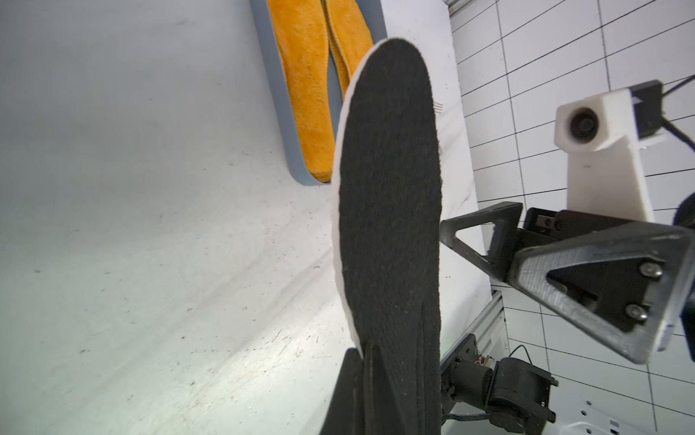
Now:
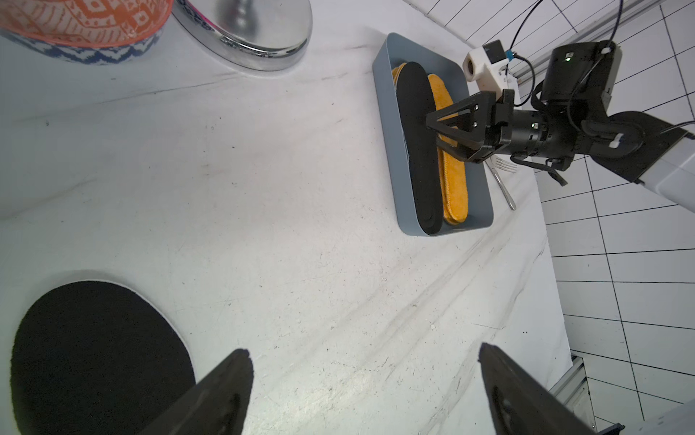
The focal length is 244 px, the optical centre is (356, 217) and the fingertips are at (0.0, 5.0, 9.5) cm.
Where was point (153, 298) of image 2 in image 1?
out of view
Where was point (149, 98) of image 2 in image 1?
out of view
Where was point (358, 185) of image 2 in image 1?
[222, 121]
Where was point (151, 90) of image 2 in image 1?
out of view
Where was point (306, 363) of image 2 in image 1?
[146, 359]
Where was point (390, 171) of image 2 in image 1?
[273, 103]
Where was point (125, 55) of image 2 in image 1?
out of view
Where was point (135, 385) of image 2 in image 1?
out of view
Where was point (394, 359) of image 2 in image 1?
[289, 330]
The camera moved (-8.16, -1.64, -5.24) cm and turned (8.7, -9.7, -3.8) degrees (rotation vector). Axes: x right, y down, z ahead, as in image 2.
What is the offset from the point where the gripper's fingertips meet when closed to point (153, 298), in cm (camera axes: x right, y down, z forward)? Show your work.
Same point in image 1: out of view, so can't triangulate
Depth: about 18.4 cm
Right of the camera: about -15.4 cm
Down from the camera: about 5.7 cm
Offset = (right, down, depth) - fingertips = (-15.4, 5.7, 18.4) - (0.0, 5.0, 9.5) = (-15.4, 0.7, 8.9) cm
Would closing now pinch that exact spot? no
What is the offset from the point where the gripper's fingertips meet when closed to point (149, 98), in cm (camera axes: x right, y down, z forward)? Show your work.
Same point in image 1: out of view, so can't triangulate
Depth: about 20.0 cm
Right of the camera: about -17.0 cm
Down from the camera: about -9.2 cm
Offset = (right, down, depth) - fingertips = (-17.0, -9.2, 20.0) - (0.0, 5.0, 9.5) = (-17.0, -14.2, 10.5) cm
Would closing now pinch that exact spot? no
